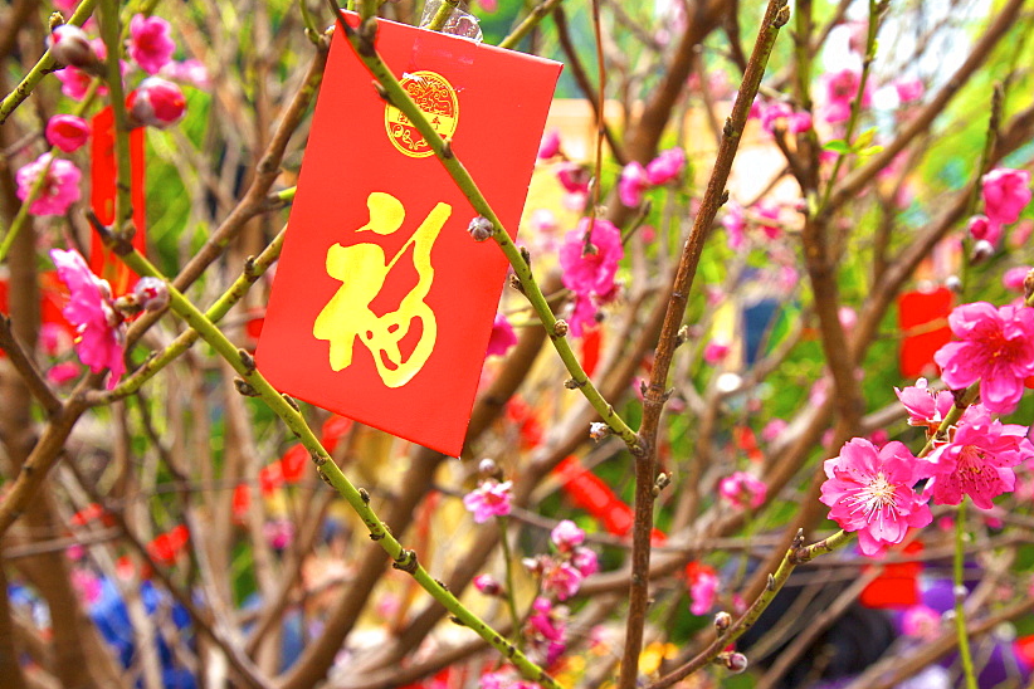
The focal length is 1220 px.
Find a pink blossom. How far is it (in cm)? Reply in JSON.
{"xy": [91, 316], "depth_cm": 36.7}
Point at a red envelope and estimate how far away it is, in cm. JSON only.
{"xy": [404, 235], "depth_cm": 39.7}
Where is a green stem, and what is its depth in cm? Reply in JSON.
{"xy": [347, 487], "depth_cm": 37.3}
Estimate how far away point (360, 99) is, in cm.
39.5
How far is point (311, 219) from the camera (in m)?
0.395
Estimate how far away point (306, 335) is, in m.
0.398
